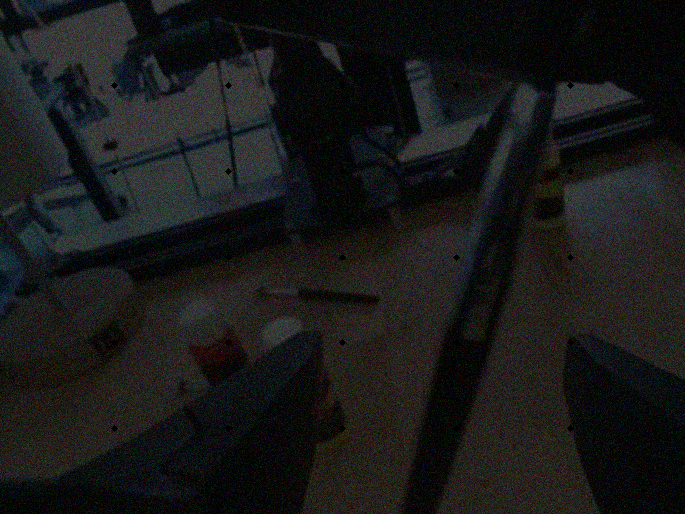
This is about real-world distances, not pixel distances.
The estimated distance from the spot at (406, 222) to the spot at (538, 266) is 16.4 centimetres.
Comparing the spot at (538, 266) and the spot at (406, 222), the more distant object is the spot at (406, 222).
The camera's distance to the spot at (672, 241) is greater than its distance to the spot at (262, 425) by 43.1 centimetres.
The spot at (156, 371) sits 56.4 centimetres from the camera.
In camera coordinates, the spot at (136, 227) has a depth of 78.0 centimetres.
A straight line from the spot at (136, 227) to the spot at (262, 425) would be 74.8 centimetres long.
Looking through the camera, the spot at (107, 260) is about 73.9 centimetres away.
